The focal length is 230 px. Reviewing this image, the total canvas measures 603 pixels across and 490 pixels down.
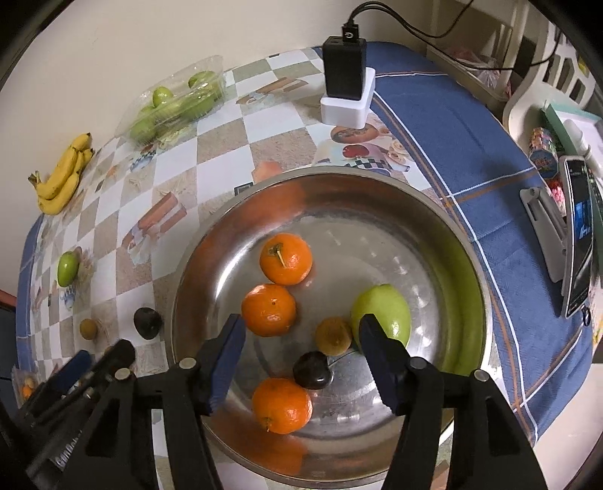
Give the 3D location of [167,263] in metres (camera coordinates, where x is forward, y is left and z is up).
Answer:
(0.201, 0.131, -0.004)

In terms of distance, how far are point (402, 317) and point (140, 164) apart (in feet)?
1.22

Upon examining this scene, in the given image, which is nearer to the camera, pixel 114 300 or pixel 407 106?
pixel 114 300

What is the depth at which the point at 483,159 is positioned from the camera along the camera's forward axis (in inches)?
7.31

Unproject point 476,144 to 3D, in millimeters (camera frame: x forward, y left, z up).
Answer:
(193, -213, 139)

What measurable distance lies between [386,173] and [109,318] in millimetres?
339

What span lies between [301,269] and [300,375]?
7.2 cm

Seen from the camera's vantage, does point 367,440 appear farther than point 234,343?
Yes

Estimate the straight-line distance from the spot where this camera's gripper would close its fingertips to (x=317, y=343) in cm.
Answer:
2.6

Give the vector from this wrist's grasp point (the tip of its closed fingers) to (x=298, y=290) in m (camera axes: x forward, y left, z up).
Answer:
(0.046, 0.003, 0.013)

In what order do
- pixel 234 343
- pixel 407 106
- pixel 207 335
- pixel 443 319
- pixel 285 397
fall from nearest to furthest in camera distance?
pixel 234 343, pixel 285 397, pixel 443 319, pixel 207 335, pixel 407 106

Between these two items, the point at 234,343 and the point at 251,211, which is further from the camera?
the point at 251,211

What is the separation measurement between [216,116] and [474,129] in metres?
0.35

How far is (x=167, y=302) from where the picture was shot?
15.3 centimetres

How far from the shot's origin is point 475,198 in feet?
0.57

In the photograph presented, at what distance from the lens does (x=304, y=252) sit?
156 millimetres

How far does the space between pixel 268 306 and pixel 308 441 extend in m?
0.11

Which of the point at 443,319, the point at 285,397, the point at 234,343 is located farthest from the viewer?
the point at 443,319

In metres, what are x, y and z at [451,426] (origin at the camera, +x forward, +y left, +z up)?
(0.097, -0.099, -0.109)

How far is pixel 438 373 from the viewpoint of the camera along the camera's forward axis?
0.208ft

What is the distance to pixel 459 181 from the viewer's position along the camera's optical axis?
0.597ft

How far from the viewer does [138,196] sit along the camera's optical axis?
23.9cm

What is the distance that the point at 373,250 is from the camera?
0.572ft

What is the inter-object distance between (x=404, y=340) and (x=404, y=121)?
9.27 inches

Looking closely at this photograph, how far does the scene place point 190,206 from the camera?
0.22m

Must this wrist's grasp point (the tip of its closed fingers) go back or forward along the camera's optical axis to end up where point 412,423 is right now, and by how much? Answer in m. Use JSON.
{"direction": "back", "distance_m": 0.083}

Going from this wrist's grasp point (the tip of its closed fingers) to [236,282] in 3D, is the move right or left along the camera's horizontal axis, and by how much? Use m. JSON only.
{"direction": "left", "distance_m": 0.053}
